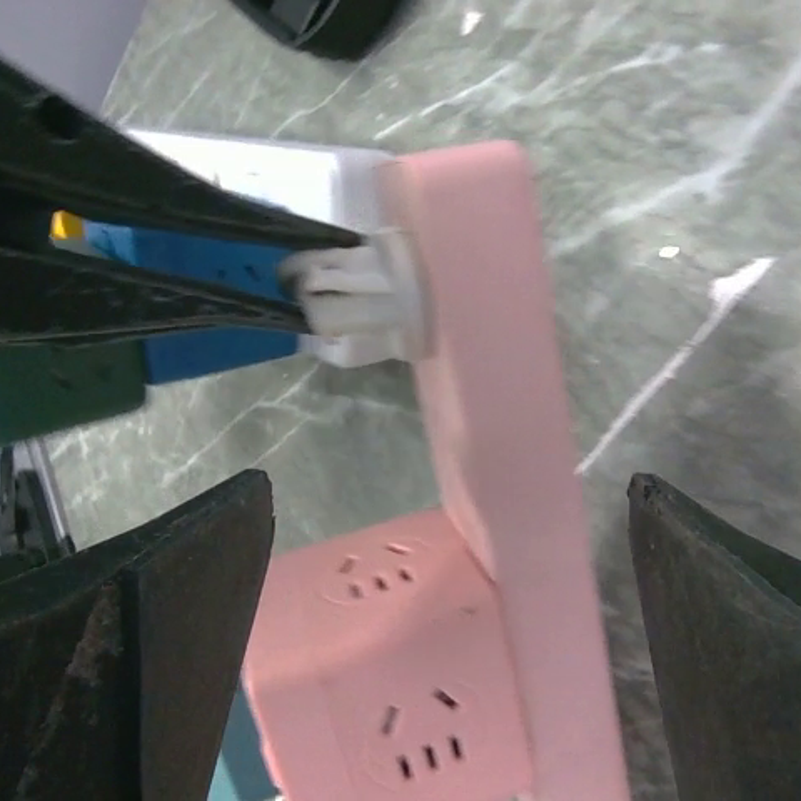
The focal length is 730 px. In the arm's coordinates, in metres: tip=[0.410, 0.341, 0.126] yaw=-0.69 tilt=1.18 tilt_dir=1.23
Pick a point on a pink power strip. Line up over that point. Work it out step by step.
Pink power strip: pixel (429, 688)
Spot straight below the gripper: (506, 492)
Gap right in the image ≈ -0.021 m
Gap up in the image ≈ -0.044 m
Image right, in the arm's axes = (cos(yaw), sin(yaw)) = (cos(-0.69), sin(-0.69)) = (0.771, -0.637)
Image up, in the arm's axes = (-sin(yaw), cos(yaw)) = (0.637, 0.771)
Move = gap right * image right + gap up * image up = -0.021 * (0.771, -0.637) + (-0.044) * (0.637, 0.771) = (-0.044, -0.021) m
New position = tip + move = (0.410, 0.341) + (-0.044, -0.021) = (0.366, 0.320) m
Length of the move = sqrt((-0.044)^2 + (-0.021)^2) = 0.049 m
Lined up already (within 0.02 m)? 0.049 >= 0.02, so no
